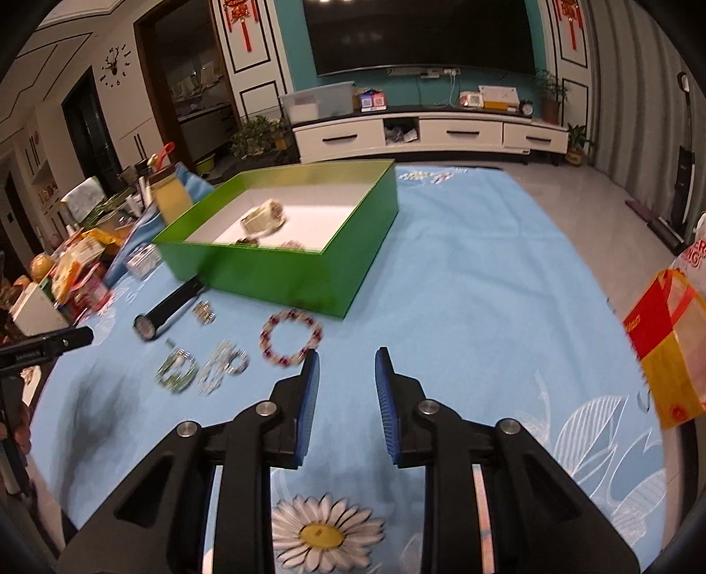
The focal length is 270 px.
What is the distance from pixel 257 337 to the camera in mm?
240

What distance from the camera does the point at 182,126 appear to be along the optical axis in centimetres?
223.9

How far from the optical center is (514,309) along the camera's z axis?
21.2 cm

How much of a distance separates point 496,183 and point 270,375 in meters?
0.447

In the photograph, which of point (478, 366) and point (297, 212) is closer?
point (478, 366)

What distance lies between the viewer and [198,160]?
2.659m

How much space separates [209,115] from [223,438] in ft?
12.752

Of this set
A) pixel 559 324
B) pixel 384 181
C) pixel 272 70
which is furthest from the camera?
pixel 272 70

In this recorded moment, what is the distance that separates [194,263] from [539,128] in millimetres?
2167

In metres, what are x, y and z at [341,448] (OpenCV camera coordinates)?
(-0.005, 0.106, 0.157)

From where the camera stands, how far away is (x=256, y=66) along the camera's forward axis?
1.475m

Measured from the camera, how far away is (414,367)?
0.193 metres

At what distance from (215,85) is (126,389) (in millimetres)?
4348

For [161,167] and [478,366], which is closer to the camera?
[478,366]

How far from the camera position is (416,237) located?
1.024 ft

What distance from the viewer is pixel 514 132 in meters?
1.403

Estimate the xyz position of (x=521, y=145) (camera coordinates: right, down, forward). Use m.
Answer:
(1.234, -1.012, 1.455)
